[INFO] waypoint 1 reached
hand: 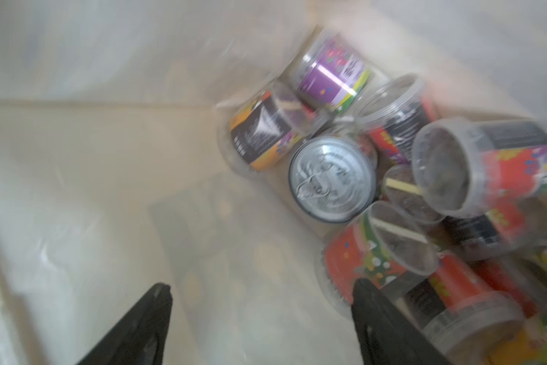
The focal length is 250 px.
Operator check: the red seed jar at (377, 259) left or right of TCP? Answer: right
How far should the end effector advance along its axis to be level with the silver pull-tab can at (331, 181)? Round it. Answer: 5 inches
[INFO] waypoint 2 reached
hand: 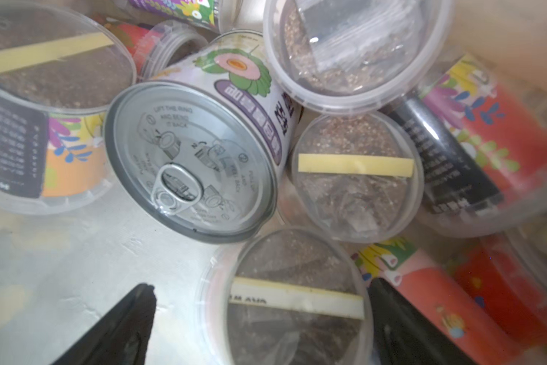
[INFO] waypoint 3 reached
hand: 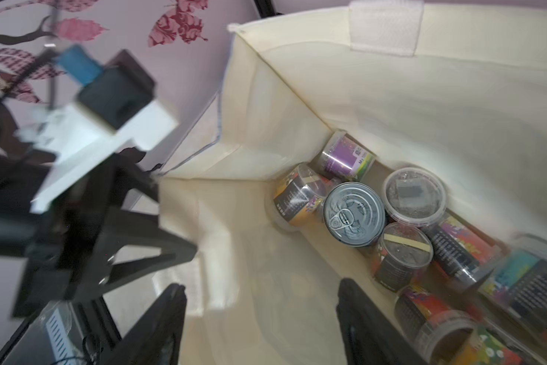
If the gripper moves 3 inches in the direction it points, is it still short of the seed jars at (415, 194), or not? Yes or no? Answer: yes
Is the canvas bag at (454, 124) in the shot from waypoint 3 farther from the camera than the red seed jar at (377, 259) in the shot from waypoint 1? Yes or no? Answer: yes
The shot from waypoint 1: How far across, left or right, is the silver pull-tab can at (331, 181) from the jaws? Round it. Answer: right: 2 inches
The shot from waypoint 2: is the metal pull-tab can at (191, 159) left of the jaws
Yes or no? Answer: yes
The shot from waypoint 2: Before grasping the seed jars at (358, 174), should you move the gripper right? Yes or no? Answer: yes
